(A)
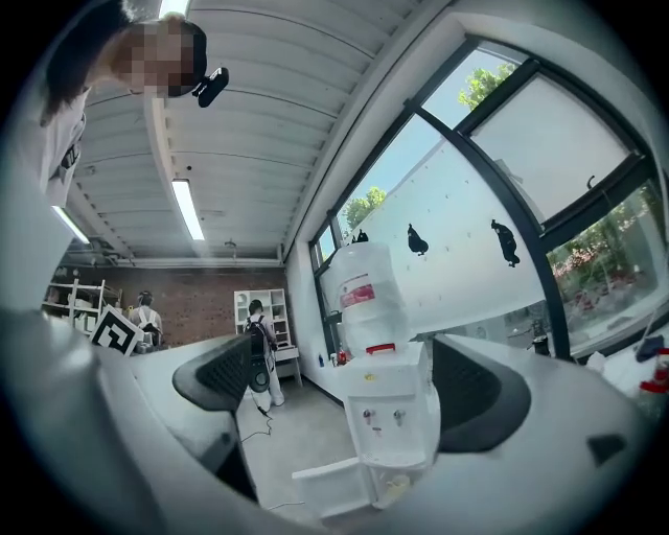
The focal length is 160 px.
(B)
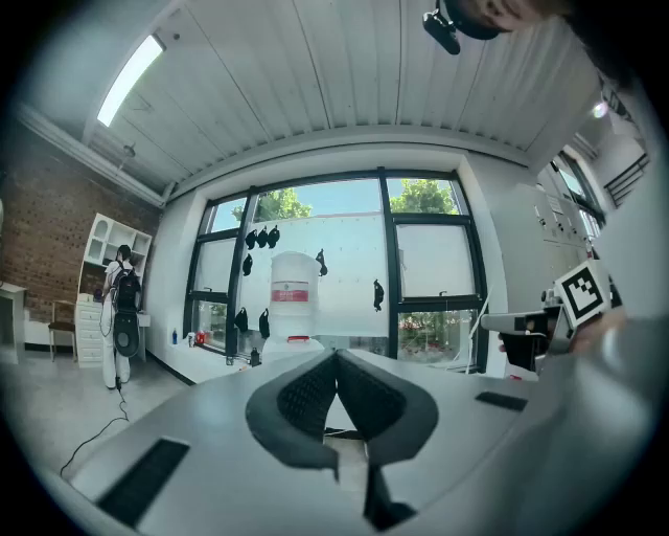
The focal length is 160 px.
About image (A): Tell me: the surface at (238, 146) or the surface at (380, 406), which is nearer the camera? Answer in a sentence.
Looking at the surface at (238, 146) and the surface at (380, 406), the camera sits closer to the surface at (380, 406).
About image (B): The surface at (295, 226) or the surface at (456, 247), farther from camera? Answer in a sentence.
Between the surface at (295, 226) and the surface at (456, 247), the object deeper in the scene is the surface at (295, 226).
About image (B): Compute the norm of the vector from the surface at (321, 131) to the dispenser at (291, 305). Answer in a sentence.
Measured in 3D, the distance from the surface at (321, 131) to the dispenser at (291, 305) is 188 centimeters.
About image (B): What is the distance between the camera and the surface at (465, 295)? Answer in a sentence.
Looking through the camera, the surface at (465, 295) is about 117 centimeters away.
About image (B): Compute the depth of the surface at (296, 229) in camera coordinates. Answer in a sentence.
Judging by eye, the surface at (296, 229) is 173 centimeters from the camera.
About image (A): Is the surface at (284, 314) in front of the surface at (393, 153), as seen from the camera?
no
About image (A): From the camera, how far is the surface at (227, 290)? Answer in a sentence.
The estimated depth of the surface at (227, 290) from the camera is 313 centimeters.
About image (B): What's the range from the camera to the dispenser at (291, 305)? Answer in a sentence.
The z-distance from the camera to the dispenser at (291, 305) is 72 centimeters.
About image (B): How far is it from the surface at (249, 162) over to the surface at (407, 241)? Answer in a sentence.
The estimated distance from the surface at (407, 241) to the surface at (249, 162) is 211 centimeters.
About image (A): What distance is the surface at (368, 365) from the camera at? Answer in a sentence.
The estimated depth of the surface at (368, 365) from the camera is 46 centimeters.
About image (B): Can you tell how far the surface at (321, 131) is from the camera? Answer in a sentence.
From the lens, the surface at (321, 131) is about 146 centimeters away.
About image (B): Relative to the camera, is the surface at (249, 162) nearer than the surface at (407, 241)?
no
